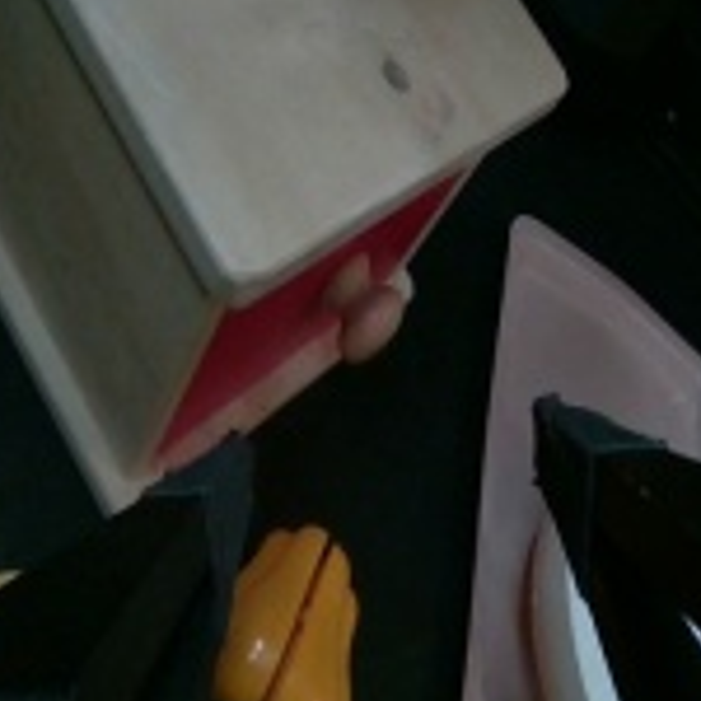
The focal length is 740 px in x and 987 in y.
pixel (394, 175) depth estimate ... 182 mm.
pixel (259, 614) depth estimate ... 193 mm.
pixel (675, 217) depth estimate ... 473 mm.
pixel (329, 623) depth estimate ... 204 mm.
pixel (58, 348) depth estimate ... 223 mm.
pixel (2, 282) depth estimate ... 224 mm.
